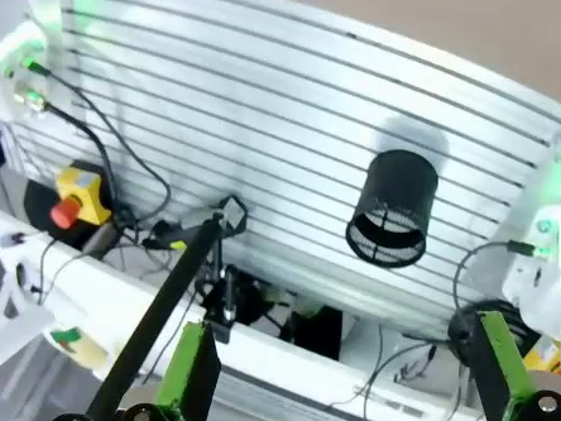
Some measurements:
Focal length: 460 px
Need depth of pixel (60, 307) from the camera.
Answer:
Its depth is about 34.7 in.
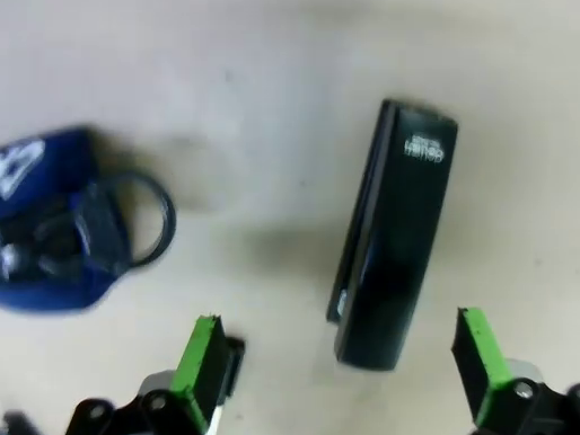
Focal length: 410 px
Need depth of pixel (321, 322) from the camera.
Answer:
Its depth is about 8.9 in.
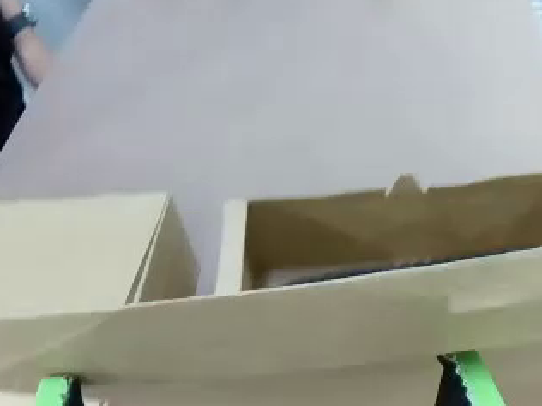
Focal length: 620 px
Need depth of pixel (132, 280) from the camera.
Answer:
Its depth is about 15.2 in.
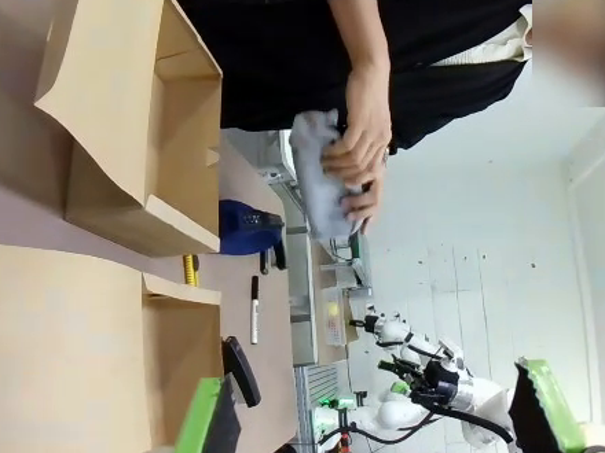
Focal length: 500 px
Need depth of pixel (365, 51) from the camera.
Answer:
Its depth is about 24.3 in.
